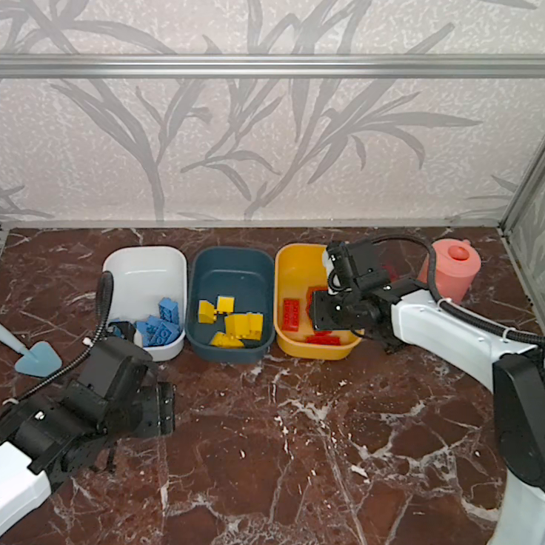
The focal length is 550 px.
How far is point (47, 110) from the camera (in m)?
1.05
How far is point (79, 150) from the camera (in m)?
1.12
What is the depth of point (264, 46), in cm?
96.1
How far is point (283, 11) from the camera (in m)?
0.92
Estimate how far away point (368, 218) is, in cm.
129.1
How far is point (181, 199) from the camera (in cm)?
122.6
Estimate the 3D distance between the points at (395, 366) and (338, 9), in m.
0.63
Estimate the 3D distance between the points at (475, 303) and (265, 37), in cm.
65.5
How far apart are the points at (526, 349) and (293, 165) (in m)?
0.71
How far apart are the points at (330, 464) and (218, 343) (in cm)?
28.6
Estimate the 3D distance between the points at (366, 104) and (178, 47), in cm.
37.2
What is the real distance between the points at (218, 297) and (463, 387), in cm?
47.6
